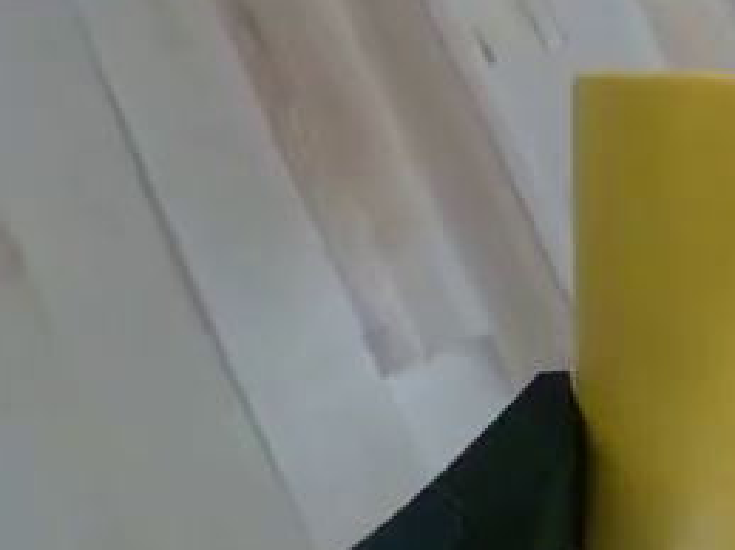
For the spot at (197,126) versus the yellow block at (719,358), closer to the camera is the yellow block at (719,358).
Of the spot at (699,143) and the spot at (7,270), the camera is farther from the spot at (7,270).
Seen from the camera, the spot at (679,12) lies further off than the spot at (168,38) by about 5.9 cm.
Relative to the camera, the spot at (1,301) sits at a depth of 30.1 cm.
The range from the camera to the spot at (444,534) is 6.8 cm.
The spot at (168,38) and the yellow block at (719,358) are 28.9 cm apart.
